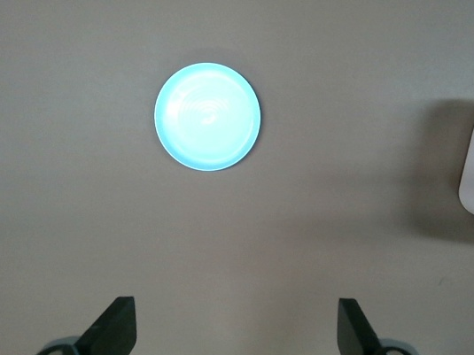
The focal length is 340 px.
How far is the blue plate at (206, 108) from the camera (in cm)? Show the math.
Real span ≈ 18.4 cm
Edges: (207, 63), (207, 170)
Span in pixels = 170 - 63 = 107 px
Distance = focal length · real span / span in pixels = 340 · 18.4 / 107 = 58.5 cm
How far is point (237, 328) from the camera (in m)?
0.68
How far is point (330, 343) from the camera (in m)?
0.68
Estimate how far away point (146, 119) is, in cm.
61.5
